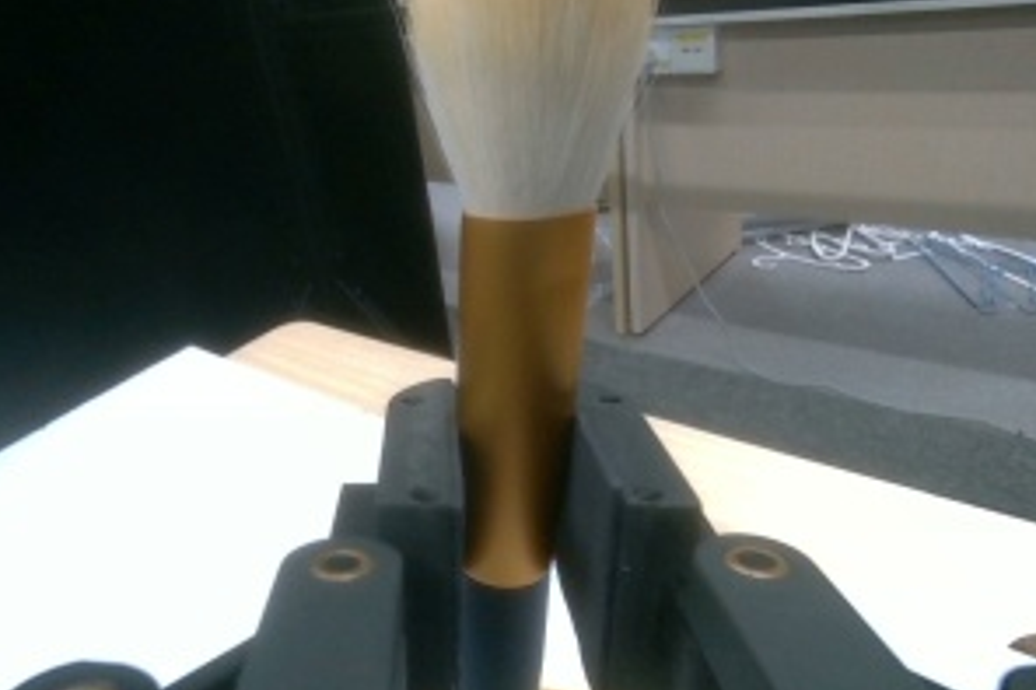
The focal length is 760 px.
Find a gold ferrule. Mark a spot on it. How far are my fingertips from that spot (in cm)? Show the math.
Where the fingertips would meet: at (492, 436), depth ≈ 11.2 cm
Gold ferrule: at (523, 257), depth ≈ 8.5 cm
Forward = object depth − fingertip depth = 8.5 − 11.2 = -2.7 cm
Right of the fingertips ≈ 0.1 cm
Down from the fingertips ≈ -2.1 cm
Total distance = √(forward² + right² + down²) = √((-2.7)² + 0.1² + (-2.1)²) = 3.4 cm
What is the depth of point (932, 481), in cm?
139.1
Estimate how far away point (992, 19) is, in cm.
120.9
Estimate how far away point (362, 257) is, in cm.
130.5
